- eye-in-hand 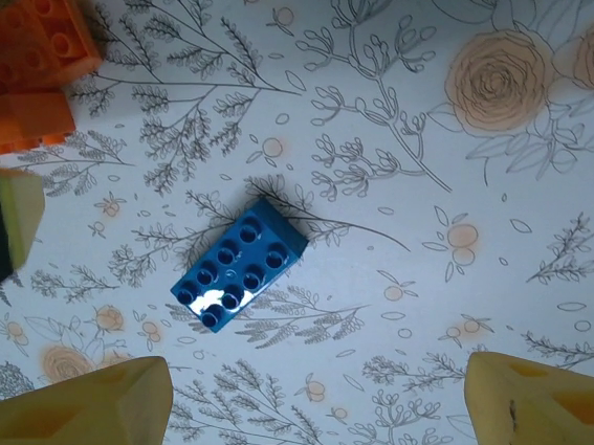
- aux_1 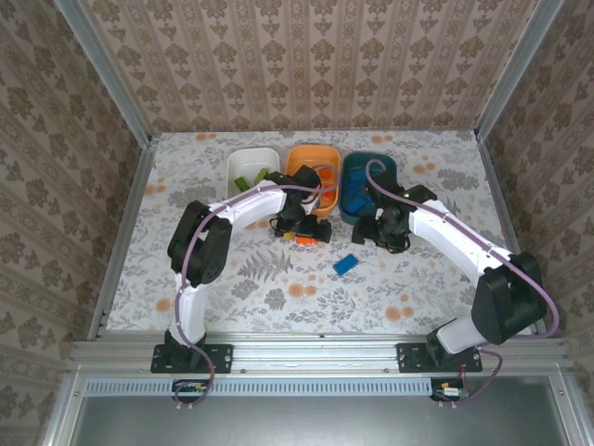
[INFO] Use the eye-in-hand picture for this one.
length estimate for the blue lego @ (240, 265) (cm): 6.5
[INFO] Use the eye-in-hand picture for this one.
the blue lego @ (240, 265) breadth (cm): 3.1
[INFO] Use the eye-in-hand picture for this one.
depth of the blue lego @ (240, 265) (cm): 18.6
